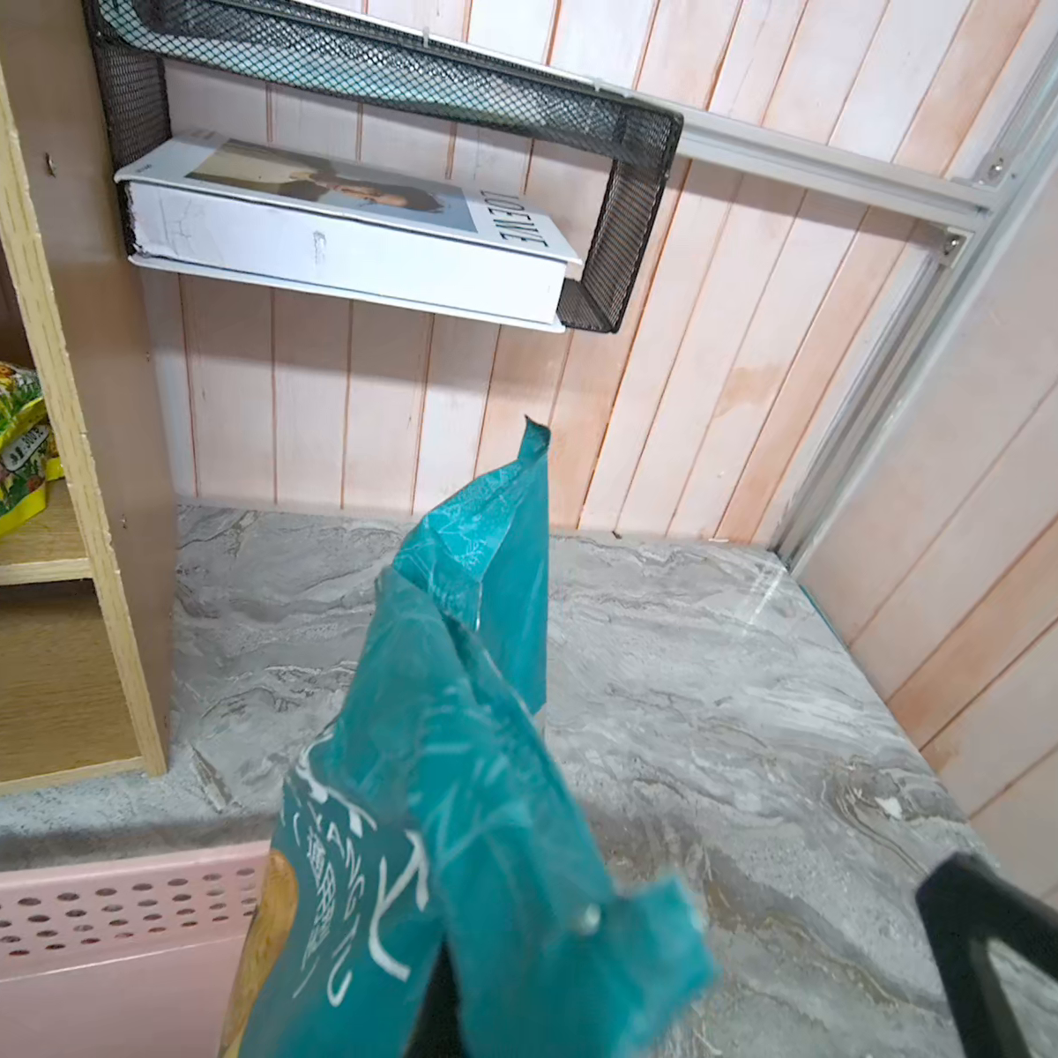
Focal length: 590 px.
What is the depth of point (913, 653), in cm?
58.8
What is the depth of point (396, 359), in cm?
53.8
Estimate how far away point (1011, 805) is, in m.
0.505
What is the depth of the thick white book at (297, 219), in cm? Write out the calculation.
Physical span: about 24.4 cm
Opposite edges: (124, 192), (573, 263)
Span in pixels = sqrt((573 - 124)^2 + (263 - 192)^2) = 455 px
Depth = focal length * physical span / span in pixels = 590 * 24.4 / 455 = 31.6 cm
